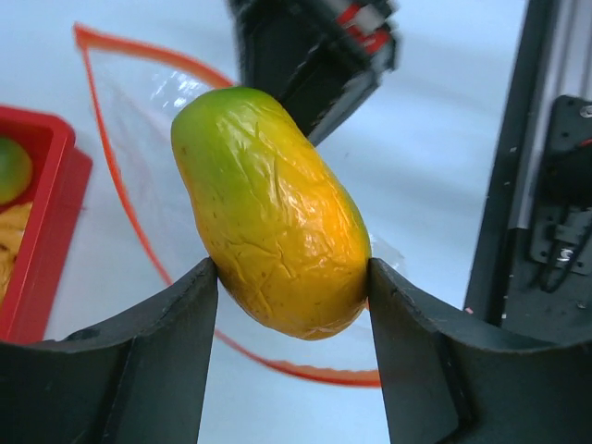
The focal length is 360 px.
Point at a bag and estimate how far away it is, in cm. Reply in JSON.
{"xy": [141, 82], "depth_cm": 41.1}
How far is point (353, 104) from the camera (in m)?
0.168
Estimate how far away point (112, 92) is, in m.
0.409
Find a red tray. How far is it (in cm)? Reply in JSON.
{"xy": [56, 191], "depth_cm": 32.2}
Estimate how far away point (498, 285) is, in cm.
38.9
